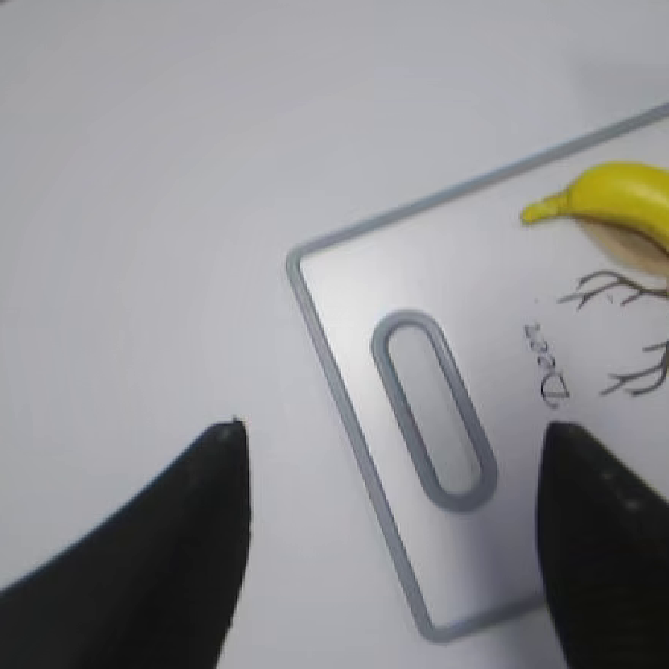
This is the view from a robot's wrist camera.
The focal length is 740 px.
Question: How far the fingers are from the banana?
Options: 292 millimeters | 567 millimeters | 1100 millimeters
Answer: 292 millimeters

